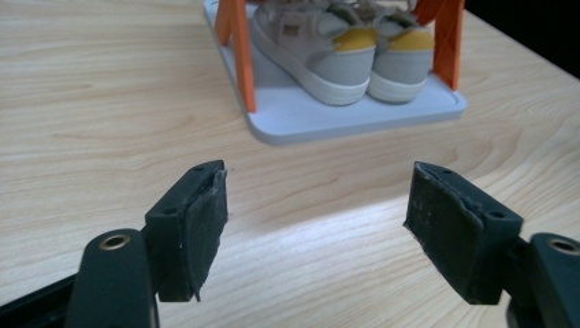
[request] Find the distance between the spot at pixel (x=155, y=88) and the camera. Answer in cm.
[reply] The spot at pixel (x=155, y=88) sits about 26.9 centimeters away.
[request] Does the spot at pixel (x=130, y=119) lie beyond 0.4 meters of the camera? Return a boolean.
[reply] false
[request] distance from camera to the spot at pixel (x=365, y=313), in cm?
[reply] 17.3 centimeters from the camera.
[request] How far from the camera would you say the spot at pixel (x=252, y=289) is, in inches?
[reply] Its depth is about 6.7 inches.
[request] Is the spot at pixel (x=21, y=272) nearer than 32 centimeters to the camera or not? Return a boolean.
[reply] true
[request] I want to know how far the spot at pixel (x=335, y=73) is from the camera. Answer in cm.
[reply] About 25.8 centimeters.
